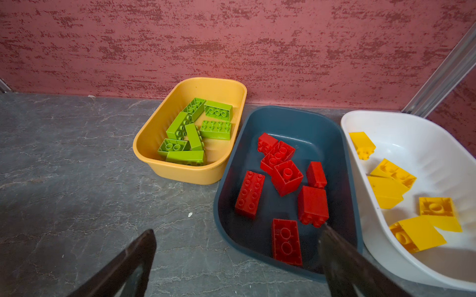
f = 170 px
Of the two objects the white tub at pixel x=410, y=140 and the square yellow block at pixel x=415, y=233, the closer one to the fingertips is the square yellow block.
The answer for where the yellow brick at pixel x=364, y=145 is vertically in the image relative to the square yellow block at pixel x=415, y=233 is up.
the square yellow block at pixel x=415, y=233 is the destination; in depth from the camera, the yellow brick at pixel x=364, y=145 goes closer
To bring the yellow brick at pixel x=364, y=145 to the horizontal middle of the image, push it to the left.
